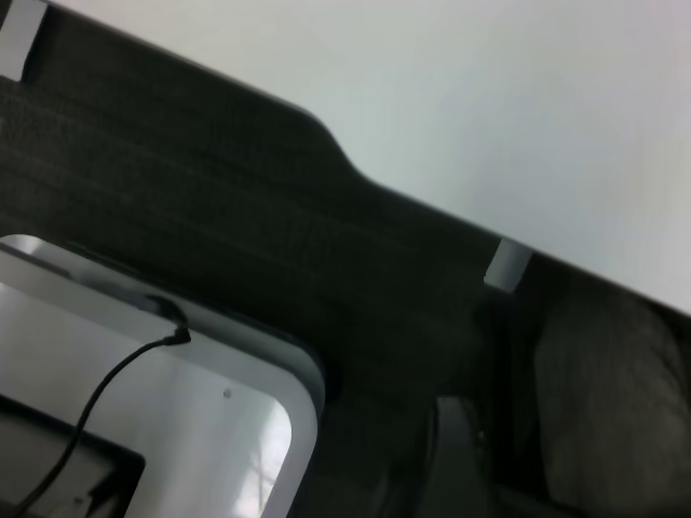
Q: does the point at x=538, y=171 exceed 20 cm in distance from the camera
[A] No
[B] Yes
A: [B]
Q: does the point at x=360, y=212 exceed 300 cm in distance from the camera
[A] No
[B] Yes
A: [A]
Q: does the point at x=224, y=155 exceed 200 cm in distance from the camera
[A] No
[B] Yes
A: [A]
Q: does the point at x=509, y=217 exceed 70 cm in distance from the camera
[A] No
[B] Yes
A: [A]
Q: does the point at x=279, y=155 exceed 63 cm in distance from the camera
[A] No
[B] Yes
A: [B]
